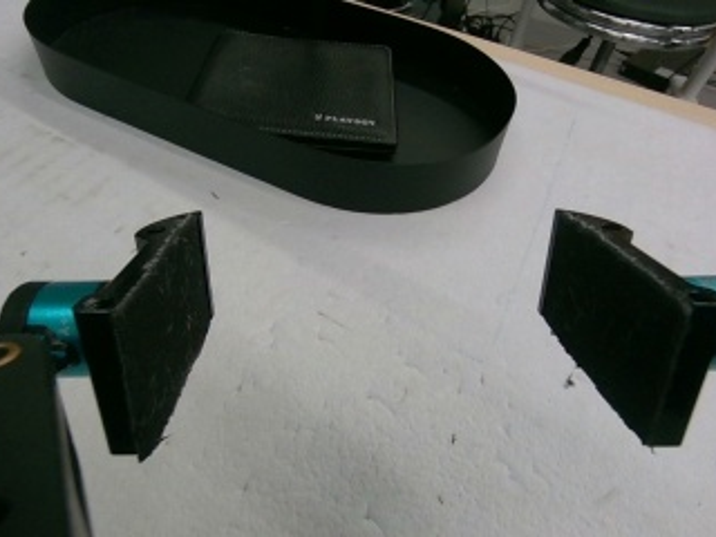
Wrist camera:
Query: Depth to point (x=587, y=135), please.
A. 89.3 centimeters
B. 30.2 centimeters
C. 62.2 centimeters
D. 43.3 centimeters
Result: B
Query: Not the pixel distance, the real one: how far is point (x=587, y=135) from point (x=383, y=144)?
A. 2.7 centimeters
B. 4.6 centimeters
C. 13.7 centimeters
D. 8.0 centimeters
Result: C
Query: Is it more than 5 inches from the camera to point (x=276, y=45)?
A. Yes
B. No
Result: A
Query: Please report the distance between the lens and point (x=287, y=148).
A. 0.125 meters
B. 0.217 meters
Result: B
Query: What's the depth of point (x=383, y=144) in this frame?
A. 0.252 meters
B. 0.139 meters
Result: A
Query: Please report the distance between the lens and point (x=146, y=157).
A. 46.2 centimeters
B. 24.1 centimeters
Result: B
